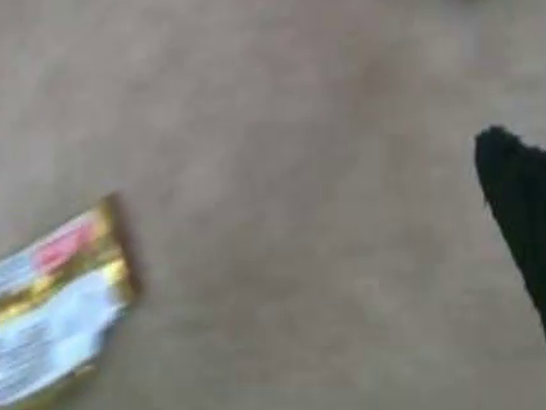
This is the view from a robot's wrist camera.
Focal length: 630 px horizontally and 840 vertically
What distance is there between pixel <201, 19> and pixel <338, 276> (inches)?

around 5.6 inches

From the camera, how far is pixel <338, 276> (inches)?

around 12.9 inches

What's the distance to pixel <338, 234> from the camera position (inches)?

around 13.2 inches

At what distance from the camera does pixel <201, 19> appear (inches)?

around 14.7 inches

How far apart are pixel <175, 121> and pixel <280, 246> in real space, point to point (inches)?

around 3.2 inches

Depth reading at pixel <280, 246> (inches)?

around 13.0 inches

